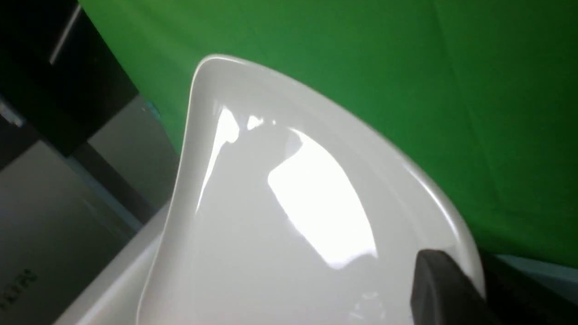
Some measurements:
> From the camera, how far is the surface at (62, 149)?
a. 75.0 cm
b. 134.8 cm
a
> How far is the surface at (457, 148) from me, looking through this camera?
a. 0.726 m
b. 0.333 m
b
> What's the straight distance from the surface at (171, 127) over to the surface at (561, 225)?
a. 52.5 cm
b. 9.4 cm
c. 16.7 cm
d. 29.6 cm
a
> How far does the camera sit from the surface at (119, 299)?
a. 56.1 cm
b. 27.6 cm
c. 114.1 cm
a
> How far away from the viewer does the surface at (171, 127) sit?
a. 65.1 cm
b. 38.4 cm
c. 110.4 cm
a
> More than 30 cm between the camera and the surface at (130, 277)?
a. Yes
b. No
a
